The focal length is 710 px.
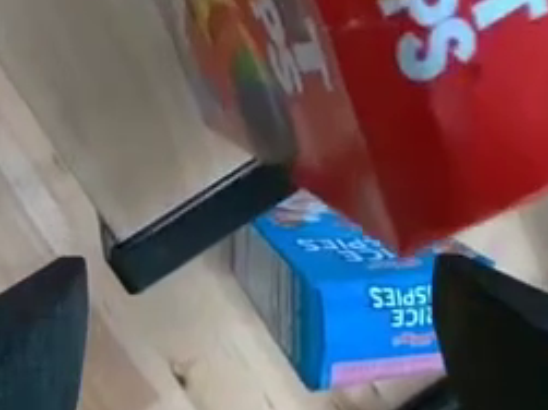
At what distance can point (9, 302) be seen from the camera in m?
0.086

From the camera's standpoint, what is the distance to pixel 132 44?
18.6 centimetres

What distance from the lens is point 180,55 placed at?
0.618ft

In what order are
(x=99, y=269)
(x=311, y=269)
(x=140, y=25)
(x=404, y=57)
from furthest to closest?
(x=99, y=269), (x=311, y=269), (x=140, y=25), (x=404, y=57)

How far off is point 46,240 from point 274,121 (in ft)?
0.795

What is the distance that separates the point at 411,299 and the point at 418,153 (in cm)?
17.9

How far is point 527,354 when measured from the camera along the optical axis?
84mm

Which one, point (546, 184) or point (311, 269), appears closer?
point (546, 184)

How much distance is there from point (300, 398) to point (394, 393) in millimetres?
56

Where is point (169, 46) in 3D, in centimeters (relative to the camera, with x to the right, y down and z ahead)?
(-2.9, -4.3, 18.9)

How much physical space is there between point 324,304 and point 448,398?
0.195 metres

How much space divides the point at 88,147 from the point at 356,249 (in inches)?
4.92

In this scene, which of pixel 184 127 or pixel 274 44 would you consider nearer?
pixel 274 44

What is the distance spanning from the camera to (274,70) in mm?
109

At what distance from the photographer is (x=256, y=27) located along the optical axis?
0.346 ft

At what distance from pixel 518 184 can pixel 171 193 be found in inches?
4.97

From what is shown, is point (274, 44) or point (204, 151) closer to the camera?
point (274, 44)

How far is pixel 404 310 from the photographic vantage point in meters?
0.258

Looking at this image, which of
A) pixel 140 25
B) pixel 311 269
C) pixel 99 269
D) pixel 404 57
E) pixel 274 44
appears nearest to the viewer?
pixel 404 57

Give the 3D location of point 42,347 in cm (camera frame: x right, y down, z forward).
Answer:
(-2.8, 1.7, 8.4)

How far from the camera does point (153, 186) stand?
0.197 m

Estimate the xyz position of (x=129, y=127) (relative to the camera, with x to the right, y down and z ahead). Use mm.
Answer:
(-40, -21, 191)

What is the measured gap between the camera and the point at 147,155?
0.637 ft
